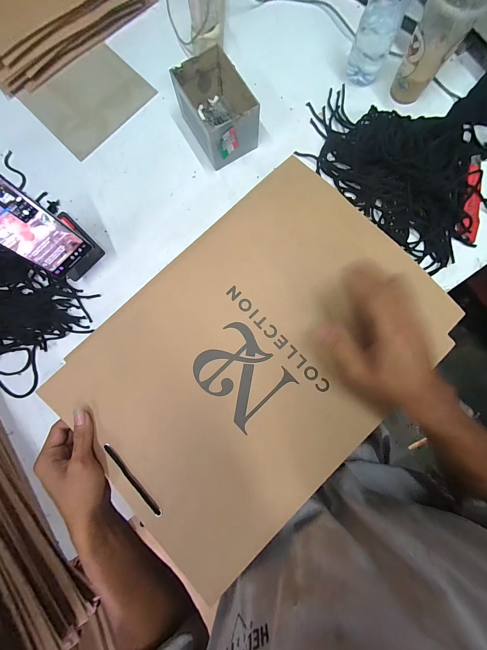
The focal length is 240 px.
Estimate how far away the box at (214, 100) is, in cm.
43.8
